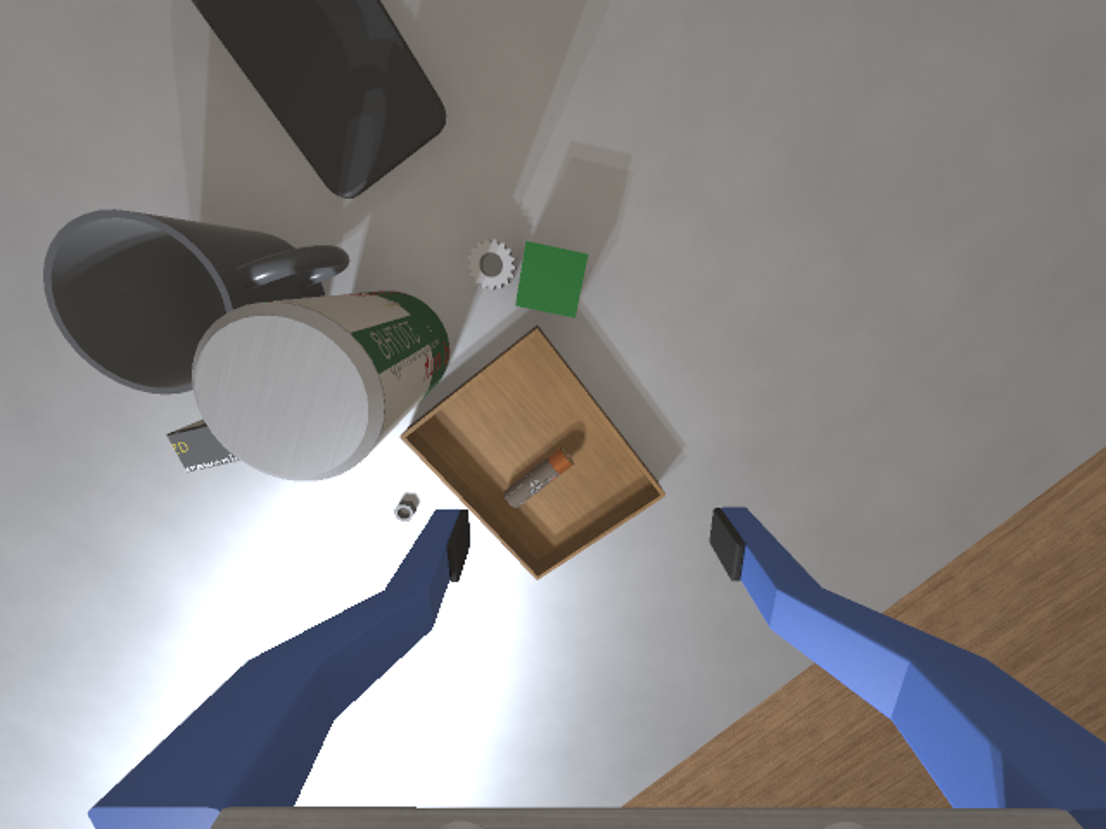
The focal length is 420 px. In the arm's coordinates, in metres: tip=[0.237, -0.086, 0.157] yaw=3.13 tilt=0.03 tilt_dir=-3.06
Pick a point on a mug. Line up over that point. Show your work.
Mug: at (163, 289)
Where the gripper would land: (561, 377)
Gap right in the picture ≈ -0.212 m
Gap up in the picture ≈ 0.056 m
Picture right, in the arm's axes = (cos(yaw), sin(yaw)) = (cos(3.13), sin(3.13)) = (-1.000, 0.012)
Picture up, in the arm's axes = (-sin(yaw), cos(yaw)) = (-0.012, -1.000)
Move = gap right × picture right + gap up × picture up = -0.212 × (-1.000, 0.012) + 0.056 × (-0.012, -1.000) = (0.211, -0.059) m
Target = tip + move = (0.237, -0.086) + (0.211, -0.059) = (0.448, -0.145) m
Length of the move = √(0.211² + (-0.059)²) = 0.219 m
Lined up to begin with (within 0.02 m)? 0.219 ≥ 0.02, so no
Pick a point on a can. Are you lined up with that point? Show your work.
Can: at (317, 379)
Where the gripper would land: (561, 377)
Gap right in the picture ≈ -0.089 m
Gap up in the picture ≈ 0.028 m
Picture right, in the arm's axes = (cos(yaw), sin(yaw)) = (cos(3.13), sin(3.13)) = (-1.000, 0.012)
Picture up, in the arm's axes = (-sin(yaw), cos(yaw)) = (-0.012, -1.000)
Move = gap right × picture right + gap up × picture up = -0.089 × (-1.000, 0.012) + 0.028 × (-0.012, -1.000) = (0.089, -0.029) m
Target = tip + move = (0.237, -0.086) + (0.089, -0.029) = (0.326, -0.115) m
Length of the move = √(0.089² + (-0.029)²) = 0.094 m
Lined up (within 0.02 m)? 0.094 ≥ 0.02, so no
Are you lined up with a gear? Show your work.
Gear: at (477, 265)
Where the gripper would land: (561, 377)
Gap right in the picture ≈ -0.048 m
Gap up in the picture ≈ 0.066 m
Picture right, in the arm's axes = (cos(yaw), sin(yaw)) = (cos(3.13), sin(3.13)) = (-1.000, 0.012)
Picture up, in the arm's axes = (-sin(yaw), cos(yaw)) = (-0.012, -1.000)
Move = gap right × picture right + gap up × picture up = -0.048 × (-1.000, 0.012) + 0.066 × (-0.012, -1.000) = (0.047, -0.067) m
Target = tip + move = (0.237, -0.086) + (0.047, -0.067) = (0.284, -0.153) m
Length of the move = √(0.047² + (-0.067)²) = 0.082 m
Lined up (within 0.02 m)? 0.082 ≥ 0.02, so no
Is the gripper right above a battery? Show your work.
Battery: at (538, 477)
Where the gripper would land: (561, 377)
Gap right in the picture ≈ -0.016 m
Gap up in the picture ≈ -0.063 m
Picture right, in the arm's axes = (cos(yaw), sin(yaw)) = (cos(3.13), sin(3.13)) = (-1.000, 0.012)
Picture up, in the arm's axes = (-sin(yaw), cos(yaw)) = (-0.012, -1.000)
Move = gap right × picture right + gap up × picture up = -0.016 × (-1.000, 0.012) + (-0.063) × (-0.012, -1.000) = (0.017, 0.063) m
Target = tip + move = (0.237, -0.086) + (0.017, 0.063) = (0.254, -0.023) m
Length of the move = √(0.017² + 0.063²) = 0.065 m
Lined up (within 0.02 m)? 0.065 ≥ 0.02, so no
